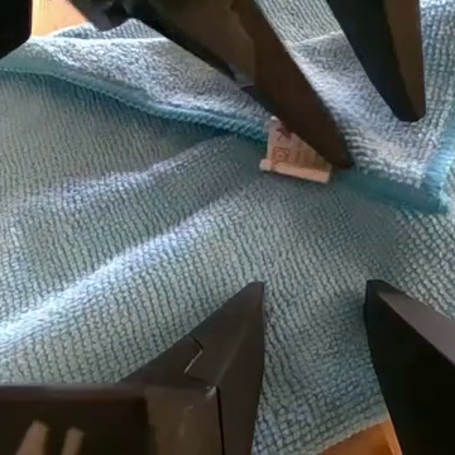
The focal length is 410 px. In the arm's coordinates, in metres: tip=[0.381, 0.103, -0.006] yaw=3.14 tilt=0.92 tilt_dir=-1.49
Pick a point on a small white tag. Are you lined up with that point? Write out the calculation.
Small white tag: at (293, 161)
Where the gripper would land, going straight down: (317, 303)
Offset right in the picture ≈ -0.005 m
Offset up in the picture ≈ 0.044 m
Picture right, in the arm's axes = (cos(yaw), sin(yaw)) = (cos(3.14), sin(3.14)) = (-1.000, 0.002)
Picture up, in the arm's axes = (-sin(yaw), cos(yaw)) = (-0.002, -1.000)
Move = offset right × picture right + offset up × picture up = -0.005 × (-1.000, 0.002) + 0.044 × (-0.002, -1.000) = (0.005, -0.044) m
Goal = tip + move = (0.381, 0.103) + (0.005, -0.044) = (0.386, 0.059) m
Distance to move = √(0.005² + (-0.044)²) = 0.044 m
Lined up (within 0.02 m)? 0.044 ≥ 0.02, so no
